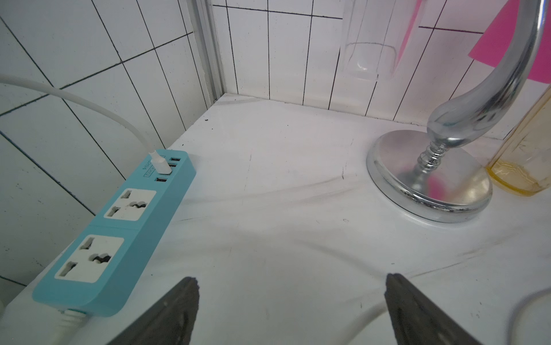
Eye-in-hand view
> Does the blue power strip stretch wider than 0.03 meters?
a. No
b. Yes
b. Yes
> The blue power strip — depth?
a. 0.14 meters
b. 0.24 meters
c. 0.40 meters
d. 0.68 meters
a. 0.14 meters
